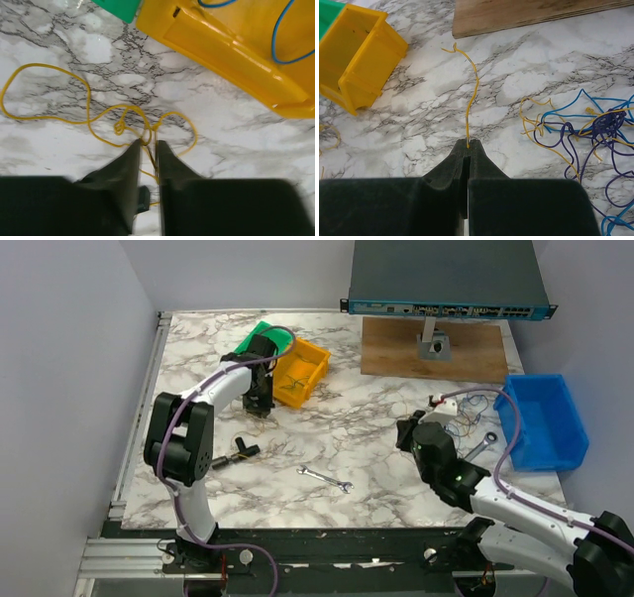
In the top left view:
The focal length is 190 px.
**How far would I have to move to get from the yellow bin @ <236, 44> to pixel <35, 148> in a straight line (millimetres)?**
roughly 194 millimeters

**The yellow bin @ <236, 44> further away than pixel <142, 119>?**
No.

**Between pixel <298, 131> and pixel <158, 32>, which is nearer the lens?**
Pixel <158, 32> is the nearer one.

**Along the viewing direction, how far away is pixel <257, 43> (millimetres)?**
The camera is 133 millimeters from pixel <257, 43>.

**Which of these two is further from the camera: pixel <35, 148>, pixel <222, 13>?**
Looks like pixel <35, 148>.

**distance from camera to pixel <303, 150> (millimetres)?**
Depth: 191 millimeters.

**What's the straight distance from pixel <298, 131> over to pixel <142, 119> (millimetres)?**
Around 146 millimeters, point to point.

